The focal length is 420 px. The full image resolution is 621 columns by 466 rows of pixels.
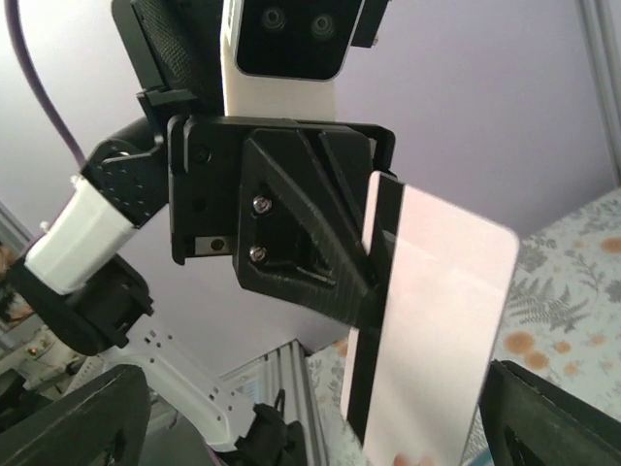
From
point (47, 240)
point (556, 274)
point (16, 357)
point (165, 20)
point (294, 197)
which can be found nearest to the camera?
point (294, 197)

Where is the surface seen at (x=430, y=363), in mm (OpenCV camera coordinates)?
(28, 30, 96)

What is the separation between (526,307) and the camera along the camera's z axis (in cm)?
65.0

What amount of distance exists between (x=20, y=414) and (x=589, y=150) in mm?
3261

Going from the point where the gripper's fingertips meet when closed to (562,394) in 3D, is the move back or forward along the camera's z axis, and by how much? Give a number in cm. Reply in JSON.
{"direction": "back", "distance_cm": 2.3}

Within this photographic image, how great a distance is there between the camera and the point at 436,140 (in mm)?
737

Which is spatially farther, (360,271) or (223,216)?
(223,216)

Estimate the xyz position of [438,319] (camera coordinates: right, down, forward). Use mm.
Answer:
(29, 19, 93)

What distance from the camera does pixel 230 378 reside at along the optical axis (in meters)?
0.878

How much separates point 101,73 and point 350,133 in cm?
61.5

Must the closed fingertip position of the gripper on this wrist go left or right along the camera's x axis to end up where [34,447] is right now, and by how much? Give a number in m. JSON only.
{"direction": "left", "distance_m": 0.042}

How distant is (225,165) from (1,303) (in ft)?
2.914

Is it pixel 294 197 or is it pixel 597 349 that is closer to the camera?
pixel 294 197

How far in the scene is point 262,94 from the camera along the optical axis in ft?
0.541

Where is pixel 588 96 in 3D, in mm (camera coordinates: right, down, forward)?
(493, -242, 735)

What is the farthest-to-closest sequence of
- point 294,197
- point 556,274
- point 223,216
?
point 556,274
point 223,216
point 294,197

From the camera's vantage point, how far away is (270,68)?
157mm

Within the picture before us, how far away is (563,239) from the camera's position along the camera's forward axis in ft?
2.392

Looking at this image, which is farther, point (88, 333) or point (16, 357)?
point (16, 357)

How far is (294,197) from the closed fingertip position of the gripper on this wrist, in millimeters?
63

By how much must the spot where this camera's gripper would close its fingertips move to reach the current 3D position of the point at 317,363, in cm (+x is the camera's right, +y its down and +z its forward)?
(1.2, 21.3, 69.3)

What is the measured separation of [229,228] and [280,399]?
2.040ft

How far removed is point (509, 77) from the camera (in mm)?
707

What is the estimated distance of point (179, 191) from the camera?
0.542 feet

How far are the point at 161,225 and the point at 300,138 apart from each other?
64.5 cm

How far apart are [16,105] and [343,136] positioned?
69.1 centimetres

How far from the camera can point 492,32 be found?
2.209 ft
